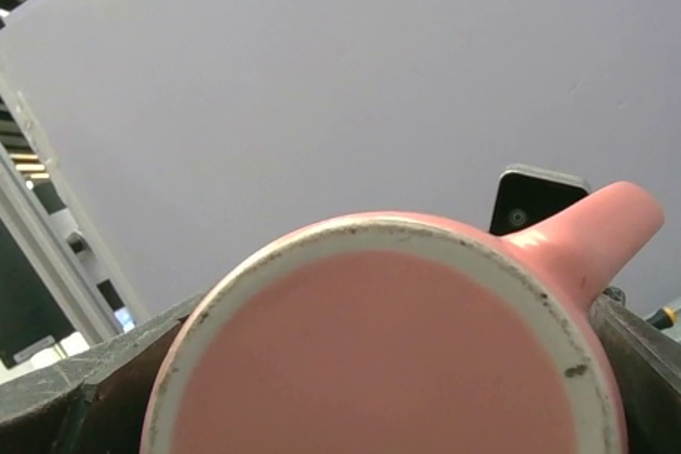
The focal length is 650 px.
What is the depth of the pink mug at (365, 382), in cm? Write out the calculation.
True span ≈ 5.7 cm
Edges: (158, 382), (613, 382)
Span in pixels = 613 − 158 = 455 px
Depth = focal length × true span / span in pixels = 650 × 5.7 / 455 = 8.1 cm
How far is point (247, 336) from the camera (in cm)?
8.2
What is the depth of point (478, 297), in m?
0.080
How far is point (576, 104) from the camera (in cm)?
67.0
